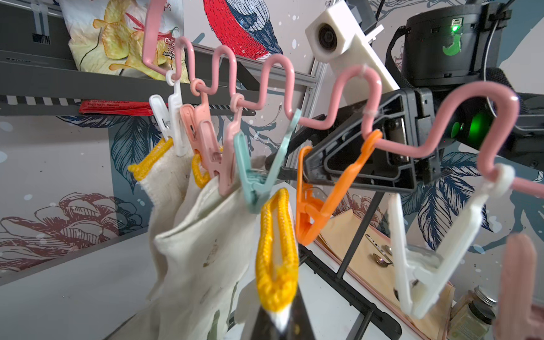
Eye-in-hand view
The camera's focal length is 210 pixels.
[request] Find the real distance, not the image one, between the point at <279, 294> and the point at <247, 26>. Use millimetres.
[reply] 642 mm
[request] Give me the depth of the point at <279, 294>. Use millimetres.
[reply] 72 mm
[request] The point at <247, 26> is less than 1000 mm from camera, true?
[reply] yes
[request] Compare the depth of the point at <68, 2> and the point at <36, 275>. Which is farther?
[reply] the point at <36, 275>
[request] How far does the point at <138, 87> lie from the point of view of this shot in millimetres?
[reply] 296 mm
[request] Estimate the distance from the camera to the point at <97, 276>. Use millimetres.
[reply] 432 mm
